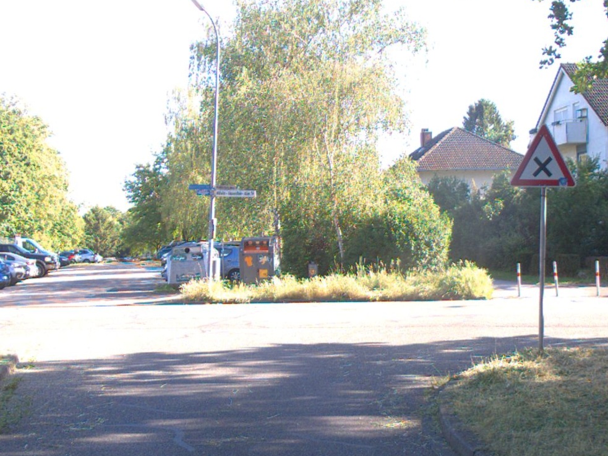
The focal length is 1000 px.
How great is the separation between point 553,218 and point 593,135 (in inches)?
687

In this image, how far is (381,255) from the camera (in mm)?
34525

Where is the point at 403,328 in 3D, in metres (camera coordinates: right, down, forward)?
(1.80, 1.74, 18.07)

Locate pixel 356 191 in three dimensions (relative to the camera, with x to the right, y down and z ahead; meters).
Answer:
(1.81, -1.19, 34.47)

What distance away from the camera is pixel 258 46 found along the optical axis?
132 feet

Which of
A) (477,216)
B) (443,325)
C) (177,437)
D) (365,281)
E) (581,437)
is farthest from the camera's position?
(477,216)

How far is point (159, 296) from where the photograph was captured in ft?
112

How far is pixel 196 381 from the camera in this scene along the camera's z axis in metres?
11.9

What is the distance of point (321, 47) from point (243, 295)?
13337mm

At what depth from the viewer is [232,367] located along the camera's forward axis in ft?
43.0

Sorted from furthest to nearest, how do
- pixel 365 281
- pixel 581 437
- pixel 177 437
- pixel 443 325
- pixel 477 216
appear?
pixel 477 216
pixel 365 281
pixel 443 325
pixel 177 437
pixel 581 437

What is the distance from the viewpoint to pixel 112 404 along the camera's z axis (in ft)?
33.9

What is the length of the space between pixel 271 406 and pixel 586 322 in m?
10.2

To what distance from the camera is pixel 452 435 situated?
27.5 feet

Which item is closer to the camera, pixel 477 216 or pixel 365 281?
pixel 365 281

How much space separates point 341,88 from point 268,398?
26.3 metres

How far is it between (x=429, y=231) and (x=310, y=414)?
25.2 meters

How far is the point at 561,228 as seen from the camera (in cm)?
3754

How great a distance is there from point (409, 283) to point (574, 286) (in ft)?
17.8

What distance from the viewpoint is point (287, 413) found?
377 inches

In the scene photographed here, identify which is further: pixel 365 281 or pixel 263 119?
pixel 263 119

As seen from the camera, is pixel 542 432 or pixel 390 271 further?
pixel 390 271

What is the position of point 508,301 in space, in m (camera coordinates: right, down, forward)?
(5.28, 1.79, 25.64)
